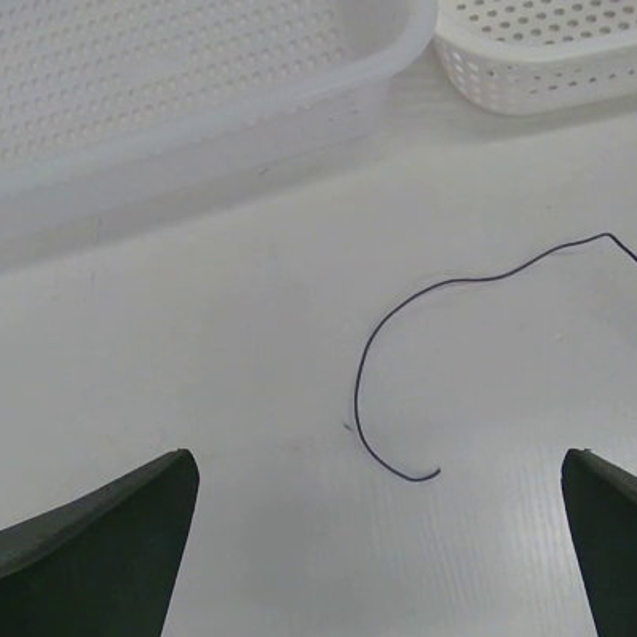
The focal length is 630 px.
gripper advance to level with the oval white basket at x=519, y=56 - 9.7 inches
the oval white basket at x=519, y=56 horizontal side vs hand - Right
